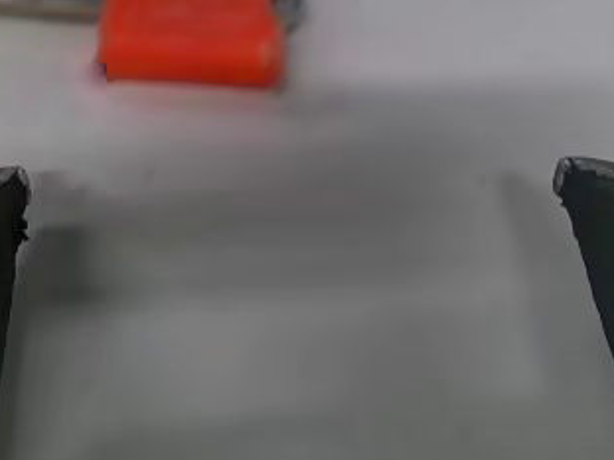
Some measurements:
Report the depth value at the surface at (500, 226).
11.7 cm
What distance is the surface at (32, 269) from the camera at?
10.0 cm
How far are the surface at (500, 226) and the surface at (257, 188) from each other?
3.6 cm
Estimate the camera's range to the surface at (210, 318).
10.3 cm
